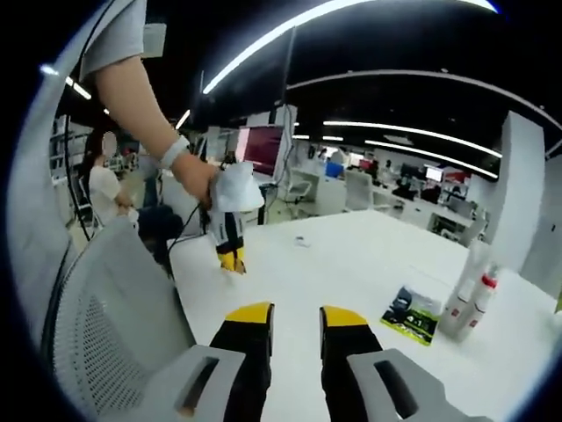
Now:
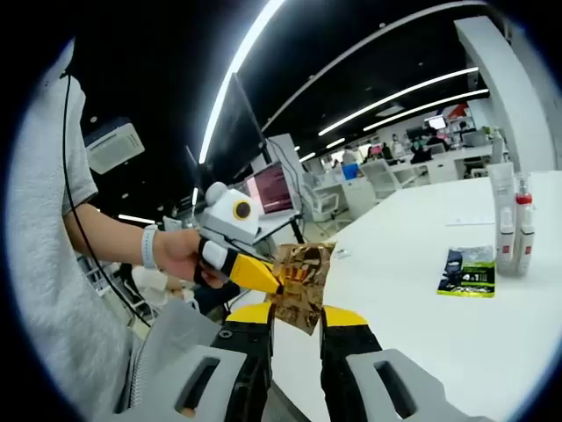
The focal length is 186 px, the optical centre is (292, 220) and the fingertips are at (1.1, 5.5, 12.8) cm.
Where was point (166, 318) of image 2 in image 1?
[107, 236]
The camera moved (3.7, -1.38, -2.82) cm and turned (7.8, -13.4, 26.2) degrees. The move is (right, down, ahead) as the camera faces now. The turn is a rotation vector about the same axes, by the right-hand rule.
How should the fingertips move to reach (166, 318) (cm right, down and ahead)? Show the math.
Match in image 1: (107, 236)
Lens distortion: too large to triangulate
Depth ≈ 21.8 cm
Right of the camera ≈ -20.4 cm
Down from the camera ≈ 15.9 cm
Offset = (right, down, depth) − fingertips = (-20.4, 15.9, 21.8) − (1.1, 5.5, 12.8) = (-21.5, 10.4, 9.0) cm
Between the fingers? no
